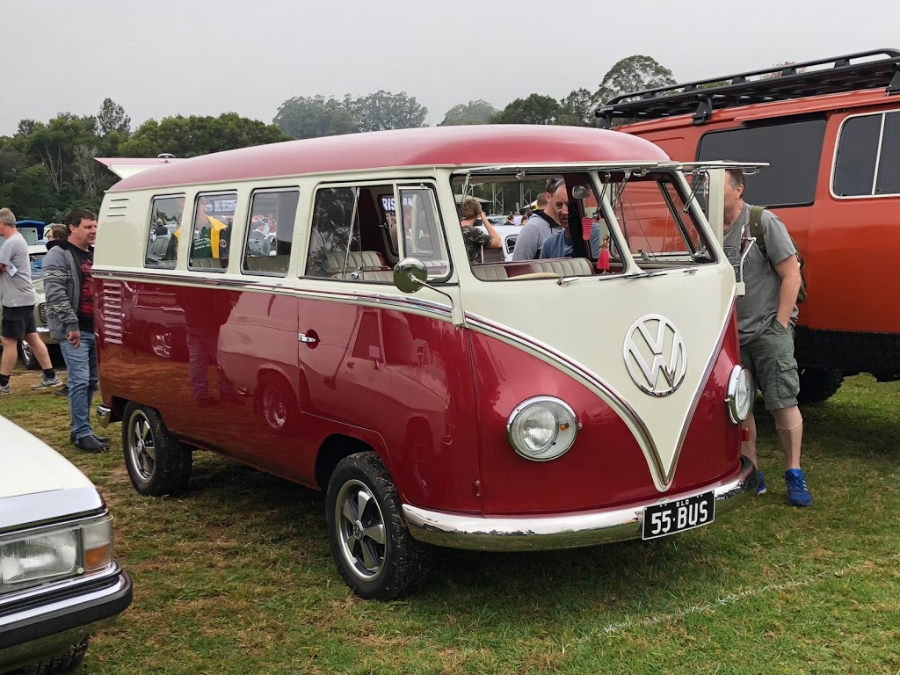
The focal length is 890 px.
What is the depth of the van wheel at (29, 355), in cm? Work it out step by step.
Edge pixels: (20, 341), (33, 370)
True size ≈ 41.5 cm
Size in pixels = √((33 - 20)² + (370 - 341)²) = 32 px
Depth = focal length · true size / size in pixels = 890 · 41.5 / 32 = 1154.2 cm
